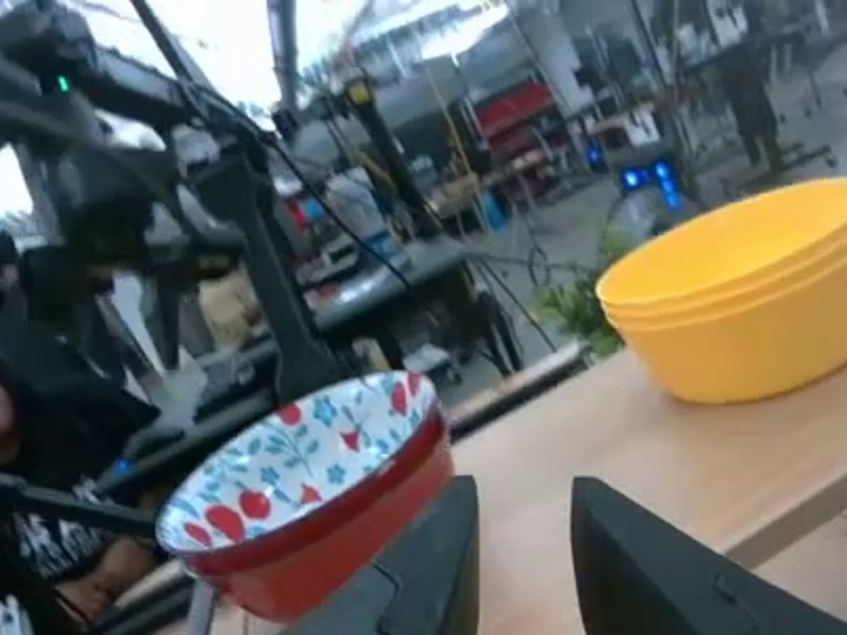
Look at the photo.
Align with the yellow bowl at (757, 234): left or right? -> right
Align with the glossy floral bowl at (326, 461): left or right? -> left
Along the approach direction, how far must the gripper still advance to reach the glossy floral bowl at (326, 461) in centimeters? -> roughly 19.6 cm
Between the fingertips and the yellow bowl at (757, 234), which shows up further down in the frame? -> the fingertips
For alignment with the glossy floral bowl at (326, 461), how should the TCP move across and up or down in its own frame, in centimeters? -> left 7.4 cm, then down 9.4 cm
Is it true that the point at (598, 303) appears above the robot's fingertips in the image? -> yes
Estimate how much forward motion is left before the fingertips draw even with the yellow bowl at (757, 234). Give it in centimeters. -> roughly 25.3 cm
